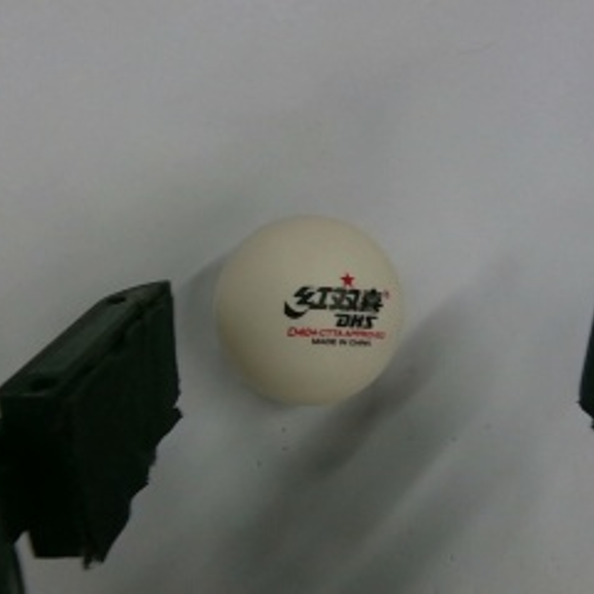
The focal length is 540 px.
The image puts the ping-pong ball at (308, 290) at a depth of 10 centimetres.
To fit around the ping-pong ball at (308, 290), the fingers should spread 4 centimetres.
